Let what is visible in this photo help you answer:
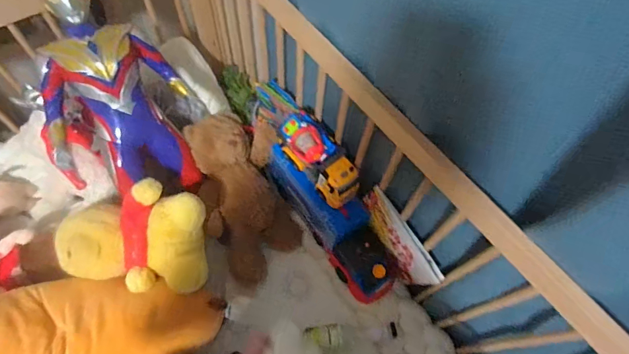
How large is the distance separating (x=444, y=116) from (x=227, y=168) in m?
0.48

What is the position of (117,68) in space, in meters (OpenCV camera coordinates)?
(-0.368, -0.204, 0.725)

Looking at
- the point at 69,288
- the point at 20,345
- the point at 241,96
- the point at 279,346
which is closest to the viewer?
the point at 279,346

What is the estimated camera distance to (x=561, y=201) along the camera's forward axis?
551mm

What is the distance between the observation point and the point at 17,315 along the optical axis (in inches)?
26.28

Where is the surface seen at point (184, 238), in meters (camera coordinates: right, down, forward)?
(-0.257, 0.120, 0.761)

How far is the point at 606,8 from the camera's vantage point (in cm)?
45.3

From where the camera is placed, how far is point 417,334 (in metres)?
0.84

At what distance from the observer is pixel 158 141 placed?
811 mm

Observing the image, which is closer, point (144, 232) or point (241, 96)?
point (144, 232)

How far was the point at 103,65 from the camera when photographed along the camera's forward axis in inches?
27.80

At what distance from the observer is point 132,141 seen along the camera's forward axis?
0.79 meters

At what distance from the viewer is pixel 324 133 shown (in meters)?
0.77

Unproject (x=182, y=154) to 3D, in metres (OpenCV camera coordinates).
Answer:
(-0.285, -0.049, 0.832)

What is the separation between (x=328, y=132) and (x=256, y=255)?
351 millimetres

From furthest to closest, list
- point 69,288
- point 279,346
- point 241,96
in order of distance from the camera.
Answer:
point 241,96
point 69,288
point 279,346

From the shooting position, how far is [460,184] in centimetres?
56.7

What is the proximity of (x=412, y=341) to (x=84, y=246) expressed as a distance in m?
0.69

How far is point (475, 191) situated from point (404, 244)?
0.24 m

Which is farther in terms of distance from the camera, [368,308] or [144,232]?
[368,308]

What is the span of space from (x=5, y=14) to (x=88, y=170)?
0.36m

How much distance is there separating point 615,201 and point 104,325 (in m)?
0.81
